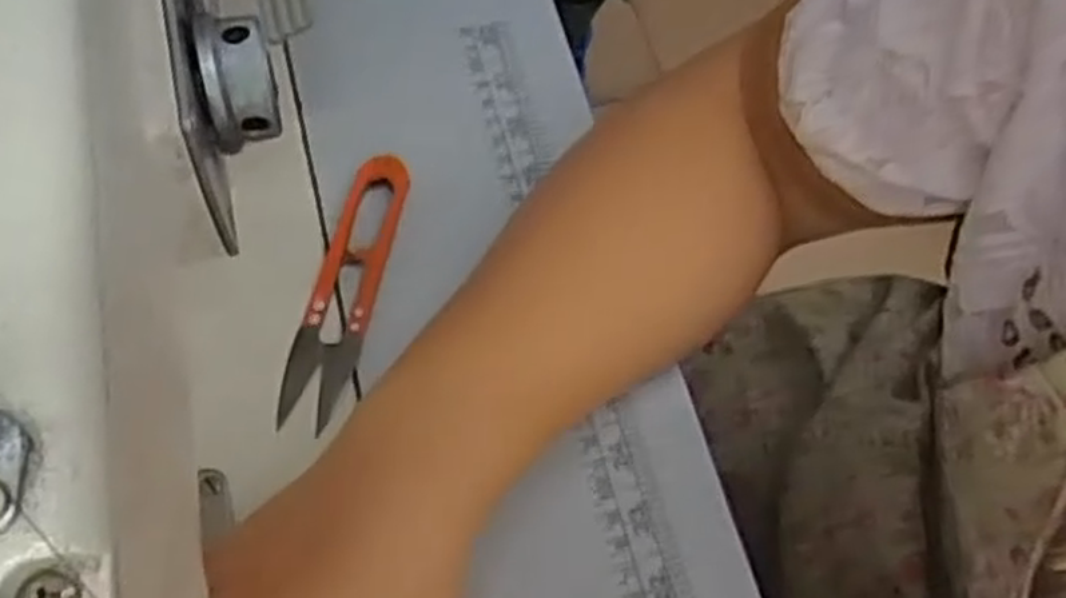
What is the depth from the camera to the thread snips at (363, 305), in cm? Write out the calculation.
Opposite edges: (382, 154), (282, 426)
True size across the view ~ 11.5 cm
Size in the image = sqrt((382 - 282)**2 + (426 - 154)**2) = 290 px
Focal length ~ 1030 px
Depth = focal length * true size / size in the image = 1030 * 11.5 / 290 = 40.8 cm
